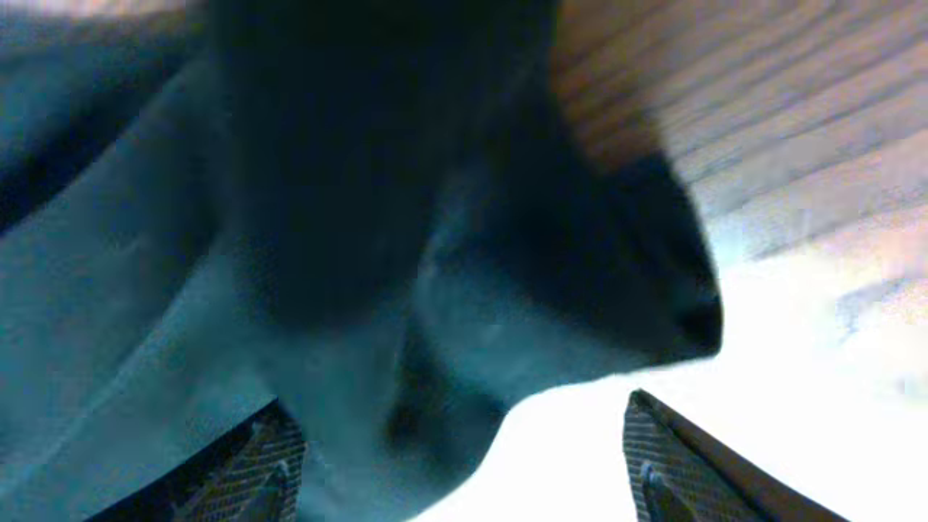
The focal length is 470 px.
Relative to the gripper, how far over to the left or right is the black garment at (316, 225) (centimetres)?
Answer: left: 3.1
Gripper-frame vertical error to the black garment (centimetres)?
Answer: up: 3.5
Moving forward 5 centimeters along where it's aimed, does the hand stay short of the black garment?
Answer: No.
